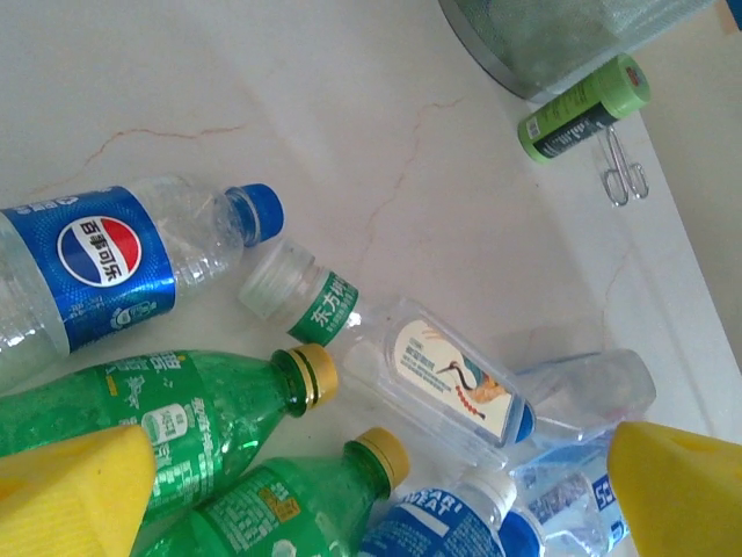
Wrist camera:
Input: Robot, how far up or down in your own frame do you need to shift to line up with the blue-labelled bottle at <96, 261>?
Output: Target offset 0.8 centimeters up.
Input: How far is the blue-labelled bottle at <96, 261> from where the picture was taken?
Output: The camera is 16.1 centimeters from the blue-labelled bottle at <96, 261>.
Input: Should the TCP slide left or right to align with the green bottle at <206, 406>?
Output: Going by the photo, left.
Input: Relative to the gripper, how far over to the left or right is the blue-labelled bottle at <96, 261>?
Output: It comes to 10.0 centimeters to the left.
Input: Camera distance of the green bottle at <206, 406>?
Output: The green bottle at <206, 406> sits about 16.1 centimeters away.
